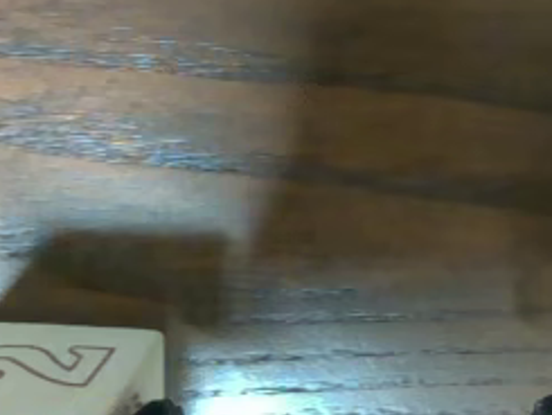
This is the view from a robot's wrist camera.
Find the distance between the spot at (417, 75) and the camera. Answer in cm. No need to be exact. The depth is 10 cm.
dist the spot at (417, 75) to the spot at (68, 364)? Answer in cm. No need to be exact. ~6 cm
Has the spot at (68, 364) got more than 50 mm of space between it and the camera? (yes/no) Yes.
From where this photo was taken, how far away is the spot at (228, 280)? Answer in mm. Maybe 113 mm.
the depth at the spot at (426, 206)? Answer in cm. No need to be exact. About 11 cm from the camera.
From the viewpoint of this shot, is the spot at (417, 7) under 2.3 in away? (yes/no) No.
